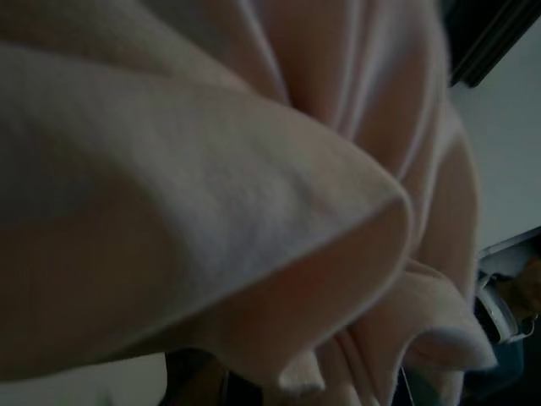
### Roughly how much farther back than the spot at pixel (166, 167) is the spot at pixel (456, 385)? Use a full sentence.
The range offset of the spot at pixel (456, 385) beyond the spot at pixel (166, 167) is 0.027m.

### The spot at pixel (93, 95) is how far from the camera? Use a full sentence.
The spot at pixel (93, 95) has a depth from the camera of 0.061m.

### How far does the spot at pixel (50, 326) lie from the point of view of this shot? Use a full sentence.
Looking through the camera, the spot at pixel (50, 326) is about 0.064m away.

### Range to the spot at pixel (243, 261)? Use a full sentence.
Relative to the camera, the spot at pixel (243, 261) sits at a depth of 0.070m.

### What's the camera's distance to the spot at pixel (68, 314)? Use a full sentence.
From the lens, the spot at pixel (68, 314) is about 0.063m away.

